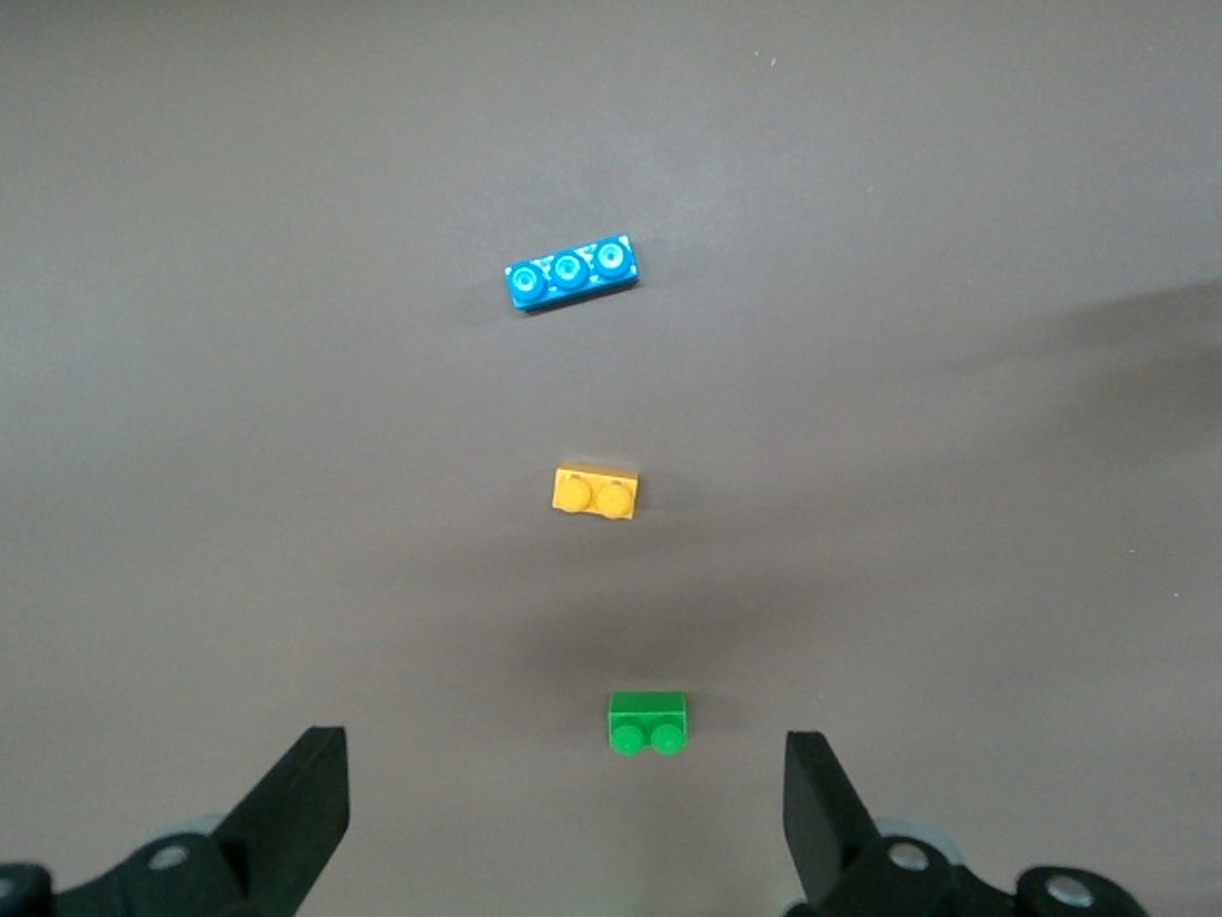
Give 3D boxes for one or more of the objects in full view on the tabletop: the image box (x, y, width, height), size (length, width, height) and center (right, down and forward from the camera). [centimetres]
yellow toy brick: [552, 464, 86, 56], [6.3, 3.3, 4.8], [-1.1, 2.4, 57.8] cm
green toy brick: [607, 692, 80, 65], [6.3, 3.2, 4.6], [3.0, 21.6, 60.8] cm

